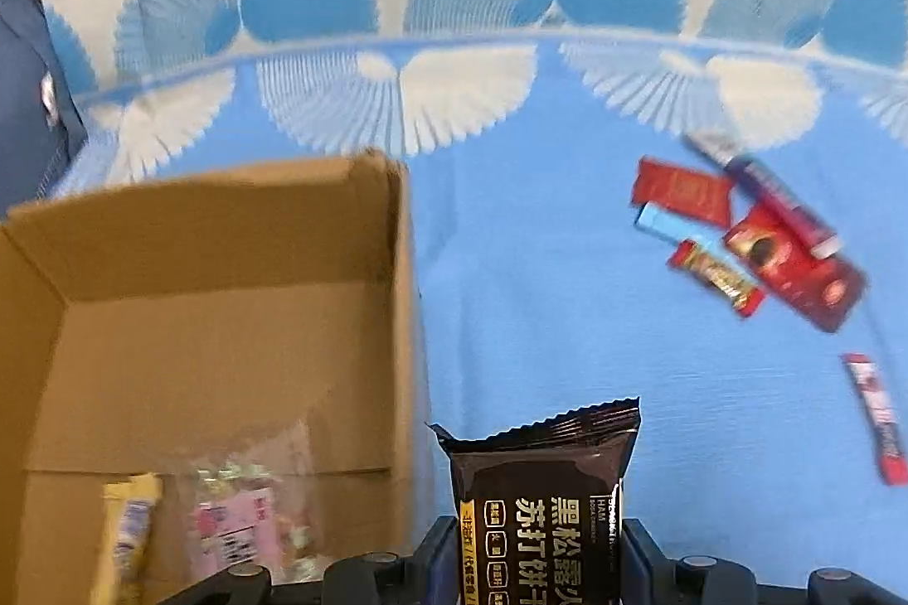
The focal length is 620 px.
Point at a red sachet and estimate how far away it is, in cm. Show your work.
Position in the image: (684, 188)
Endpoints: (635, 179), (731, 207)
Size in the image = √((731 − 635)² + (207 − 179)²) = 100 px
Actual size ≈ 7.8 cm
Distance = focal length × actual size / size in the image = 620 × 7.8 / 100 = 48.4 cm
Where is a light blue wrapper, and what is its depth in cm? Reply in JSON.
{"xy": [662, 222], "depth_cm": 44.1}
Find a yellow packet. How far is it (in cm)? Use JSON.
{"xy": [128, 534], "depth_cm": 26.9}
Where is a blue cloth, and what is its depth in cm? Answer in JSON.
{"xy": [559, 292], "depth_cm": 41.2}
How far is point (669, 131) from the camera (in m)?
0.49
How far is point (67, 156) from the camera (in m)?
0.44
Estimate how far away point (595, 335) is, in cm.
39.9
